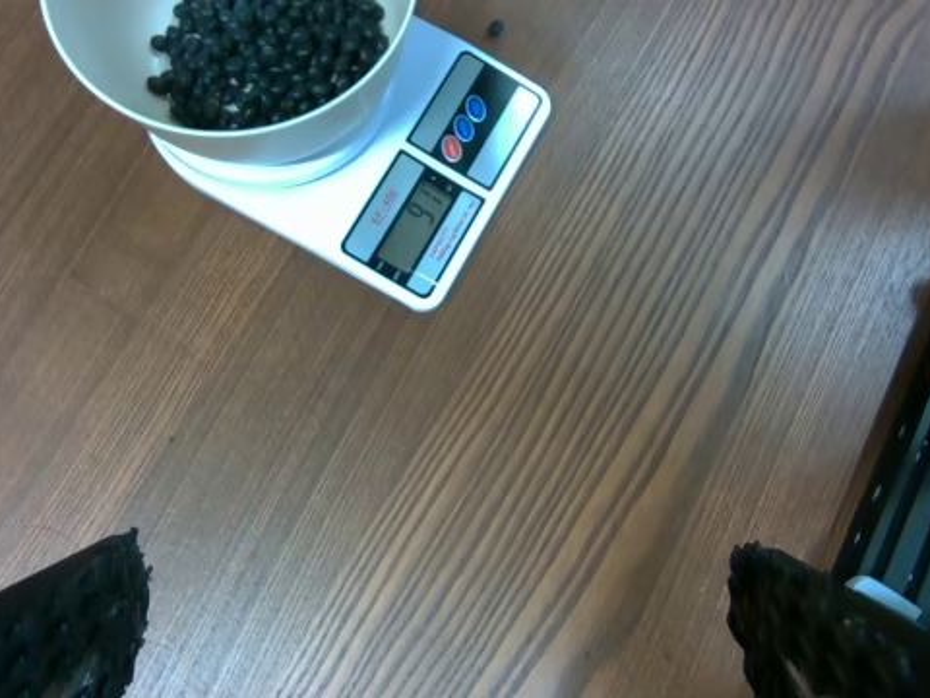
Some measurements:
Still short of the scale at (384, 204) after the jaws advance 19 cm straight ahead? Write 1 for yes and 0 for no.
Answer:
1
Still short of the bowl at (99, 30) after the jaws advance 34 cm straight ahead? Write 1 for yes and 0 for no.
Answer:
0
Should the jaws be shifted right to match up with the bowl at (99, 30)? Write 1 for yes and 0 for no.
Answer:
0
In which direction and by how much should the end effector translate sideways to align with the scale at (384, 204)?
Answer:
1.5 in left.
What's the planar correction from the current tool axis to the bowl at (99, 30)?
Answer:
6.6 in left, 3.1 in up.
